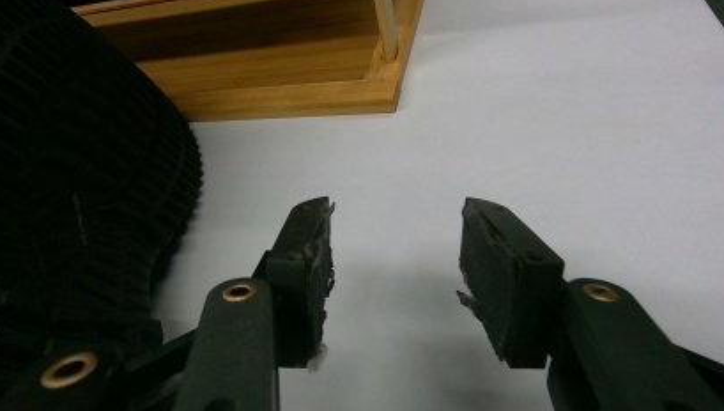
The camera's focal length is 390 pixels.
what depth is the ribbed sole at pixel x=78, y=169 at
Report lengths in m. 0.147 m
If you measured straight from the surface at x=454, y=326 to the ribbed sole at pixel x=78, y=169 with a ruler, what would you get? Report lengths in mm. 151 mm
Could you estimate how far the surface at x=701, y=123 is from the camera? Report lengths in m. 0.159 m
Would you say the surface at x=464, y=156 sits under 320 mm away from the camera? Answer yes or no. Yes
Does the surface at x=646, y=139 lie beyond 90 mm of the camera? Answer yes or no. Yes
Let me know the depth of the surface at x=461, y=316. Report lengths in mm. 131 mm
